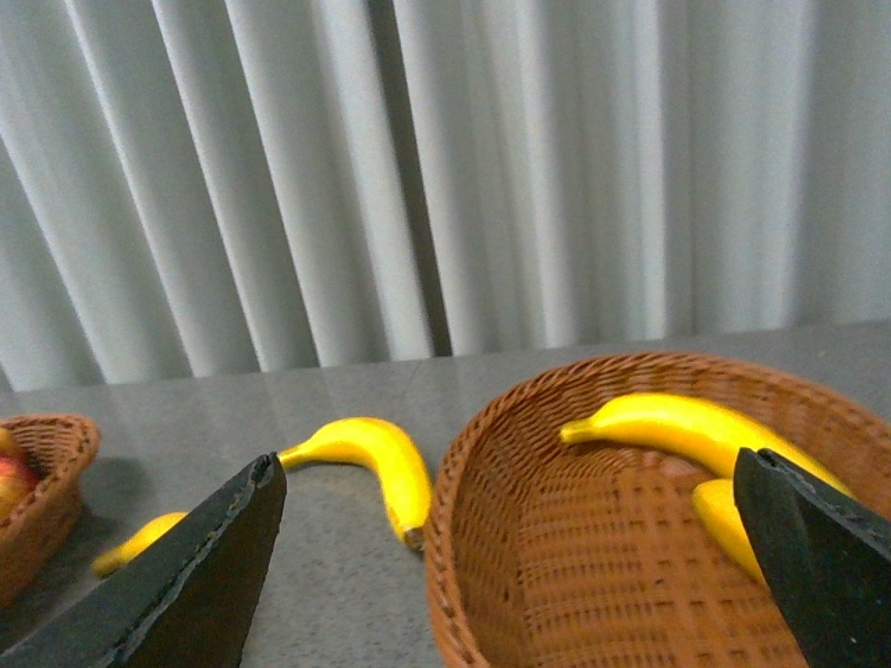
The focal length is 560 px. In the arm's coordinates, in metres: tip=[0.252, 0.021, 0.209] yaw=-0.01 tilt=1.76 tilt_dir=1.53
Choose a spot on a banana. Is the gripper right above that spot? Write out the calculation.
Banana: pixel (376, 444)
Where the gripper would land: below the image
Error right in the image ≈ -0.088 m
Error up in the image ≈ 0.289 m
Image right, in the arm's axes = (cos(yaw), sin(yaw)) = (cos(-0.01), sin(-0.01)) = (1.000, -0.010)
Image up, in the arm's axes = (-sin(yaw), cos(yaw)) = (0.010, 1.000)
Move = error right × image right + error up × image up = -0.088 × (1.000, -0.010) + 0.289 × (0.010, 1.000) = (-0.085, 0.290) m
New position = tip + move = (0.252, 0.021) + (-0.085, 0.290) = (0.167, 0.311) m
Distance to move = √((-0.085)² + 0.290²) = 0.302 m
Lined up (within 0.02 m)? 0.302 ≥ 0.02, so no
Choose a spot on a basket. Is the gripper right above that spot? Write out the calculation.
Basket: pixel (571, 555)
Where the gripper would land: below the image
Error right in the image ≈ 0.036 m
Error up in the image ≈ 0.178 m
Image right, in the arm's axes = (cos(yaw), sin(yaw)) = (cos(-0.01), sin(-0.01)) = (1.000, -0.010)
Image up, in the arm's axes = (-sin(yaw), cos(yaw)) = (0.010, 1.000)
Move = error right × image right + error up × image up = 0.036 × (1.000, -0.010) + 0.178 × (0.010, 1.000) = (0.038, 0.178) m
New position = tip + move = (0.252, 0.021) + (0.038, 0.178) = (0.290, 0.199) m
Distance to move = √(0.038² + 0.178²) = 0.182 m
Lined up (within 0.02 m)? 0.182 ≥ 0.02, so no
